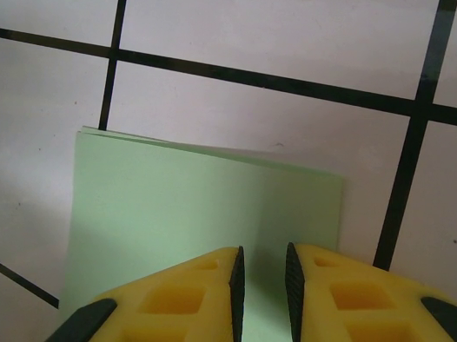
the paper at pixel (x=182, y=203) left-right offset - Left by 0.03 metres
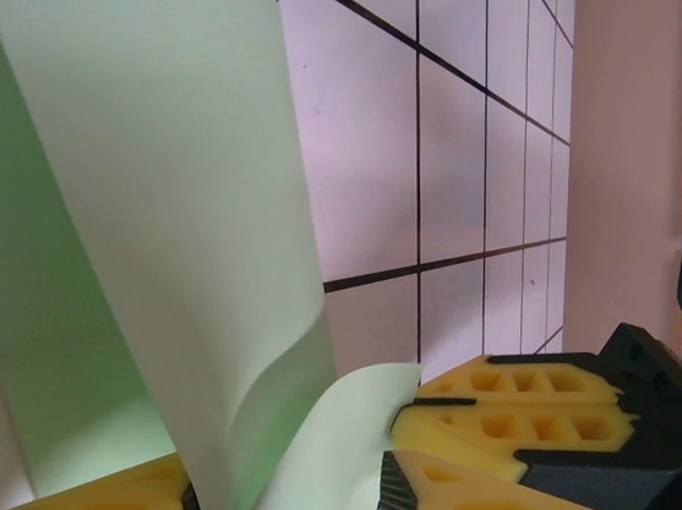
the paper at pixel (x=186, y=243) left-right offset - Left by 0.03 metres
